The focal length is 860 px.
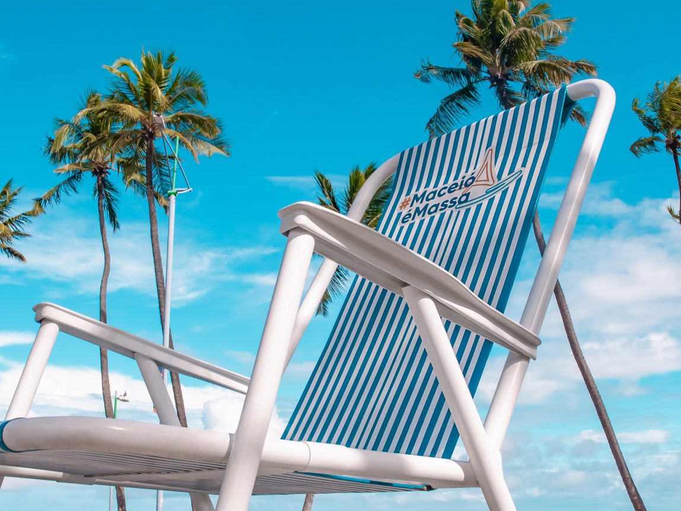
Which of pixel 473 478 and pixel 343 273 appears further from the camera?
pixel 343 273

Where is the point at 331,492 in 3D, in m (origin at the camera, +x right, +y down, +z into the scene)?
(-0.04, 1.01, 3.68)

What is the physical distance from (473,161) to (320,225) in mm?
1857

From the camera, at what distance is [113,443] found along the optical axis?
2407 mm

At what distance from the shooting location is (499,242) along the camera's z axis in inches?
161

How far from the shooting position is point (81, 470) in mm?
3246

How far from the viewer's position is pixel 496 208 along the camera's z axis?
4.24 m

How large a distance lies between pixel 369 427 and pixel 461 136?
5.57 ft

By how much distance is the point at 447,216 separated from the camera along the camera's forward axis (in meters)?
4.52

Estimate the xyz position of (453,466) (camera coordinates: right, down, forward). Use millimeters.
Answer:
(436, 813, 3342)

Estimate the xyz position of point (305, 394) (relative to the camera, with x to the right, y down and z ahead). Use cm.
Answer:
(-18, 73, 454)

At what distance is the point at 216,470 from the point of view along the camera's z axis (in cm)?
302

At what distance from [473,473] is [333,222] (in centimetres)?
118

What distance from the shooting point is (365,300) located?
4.66 metres

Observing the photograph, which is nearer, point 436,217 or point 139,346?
point 139,346

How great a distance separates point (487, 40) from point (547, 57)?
4.99 feet

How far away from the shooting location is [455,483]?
3342mm

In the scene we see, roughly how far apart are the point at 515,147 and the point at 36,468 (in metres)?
2.69

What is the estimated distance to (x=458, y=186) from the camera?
460 centimetres

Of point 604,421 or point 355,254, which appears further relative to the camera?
point 604,421

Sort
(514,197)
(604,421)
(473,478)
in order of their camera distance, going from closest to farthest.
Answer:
(473,478)
(514,197)
(604,421)

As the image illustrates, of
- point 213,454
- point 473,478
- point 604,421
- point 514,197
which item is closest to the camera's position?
point 213,454

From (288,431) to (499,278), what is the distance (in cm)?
137
